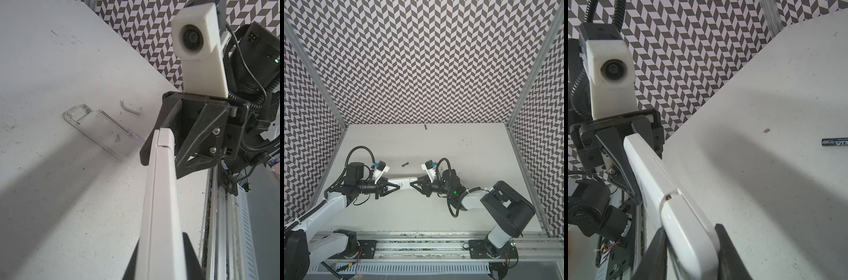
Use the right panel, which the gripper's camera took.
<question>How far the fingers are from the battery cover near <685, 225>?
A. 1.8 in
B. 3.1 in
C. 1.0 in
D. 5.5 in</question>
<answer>C. 1.0 in</answer>
